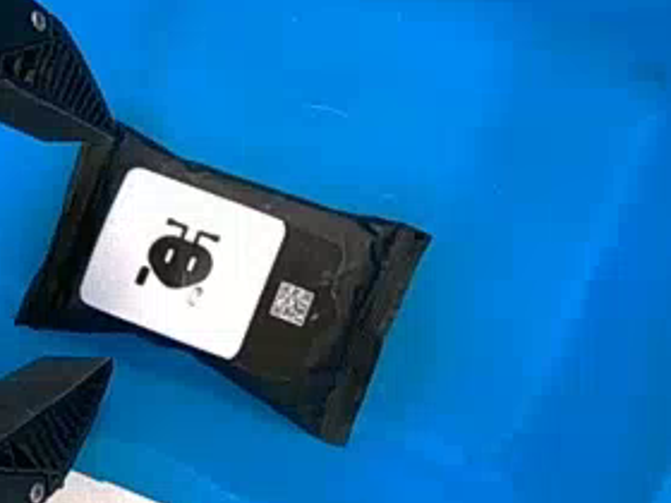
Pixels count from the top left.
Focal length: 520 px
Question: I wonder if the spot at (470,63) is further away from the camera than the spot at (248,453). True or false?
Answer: True.

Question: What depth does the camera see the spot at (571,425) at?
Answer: 20.2 centimetres.

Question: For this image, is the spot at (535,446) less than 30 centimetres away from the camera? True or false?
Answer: True.

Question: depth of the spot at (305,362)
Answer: 19.9 centimetres.

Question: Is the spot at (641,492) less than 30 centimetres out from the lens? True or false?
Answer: True.

